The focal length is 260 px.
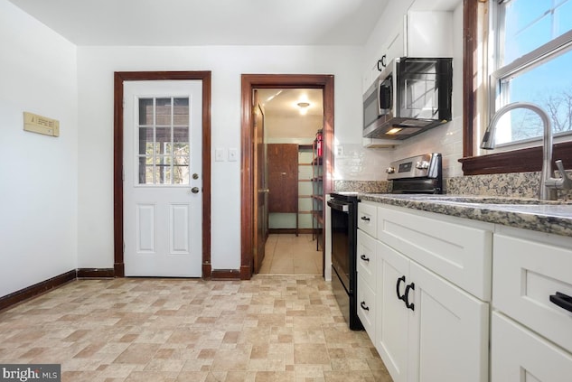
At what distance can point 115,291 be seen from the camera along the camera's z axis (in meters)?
2.26

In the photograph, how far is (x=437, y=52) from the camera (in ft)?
5.15

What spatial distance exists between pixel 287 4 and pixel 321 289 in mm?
2355

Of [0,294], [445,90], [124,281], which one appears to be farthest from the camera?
[124,281]

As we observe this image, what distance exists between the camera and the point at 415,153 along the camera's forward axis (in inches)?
78.6

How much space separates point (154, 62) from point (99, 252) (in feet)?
6.53

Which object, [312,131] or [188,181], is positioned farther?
[312,131]

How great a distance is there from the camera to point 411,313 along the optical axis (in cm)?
90

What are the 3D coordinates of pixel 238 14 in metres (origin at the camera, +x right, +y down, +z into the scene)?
(-0.39, -1.44, 2.10)

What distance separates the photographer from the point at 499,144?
128 centimetres

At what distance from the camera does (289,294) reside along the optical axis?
7.10ft

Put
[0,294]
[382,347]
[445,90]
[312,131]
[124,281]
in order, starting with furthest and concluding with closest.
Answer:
1. [312,131]
2. [124,281]
3. [0,294]
4. [445,90]
5. [382,347]

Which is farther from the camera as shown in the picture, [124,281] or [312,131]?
[312,131]

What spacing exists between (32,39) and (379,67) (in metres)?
2.87

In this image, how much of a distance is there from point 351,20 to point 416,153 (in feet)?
4.08

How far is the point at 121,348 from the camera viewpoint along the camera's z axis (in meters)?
1.44

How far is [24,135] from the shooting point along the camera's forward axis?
2077 mm

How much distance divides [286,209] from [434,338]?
415 cm

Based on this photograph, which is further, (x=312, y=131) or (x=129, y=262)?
(x=312, y=131)

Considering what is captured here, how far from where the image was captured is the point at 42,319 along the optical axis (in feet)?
5.77

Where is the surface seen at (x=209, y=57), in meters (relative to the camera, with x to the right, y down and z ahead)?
(-0.76, -1.33, 2.56)

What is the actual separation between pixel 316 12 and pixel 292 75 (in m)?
0.59

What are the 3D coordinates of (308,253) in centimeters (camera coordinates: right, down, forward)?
(32, 87, 355)
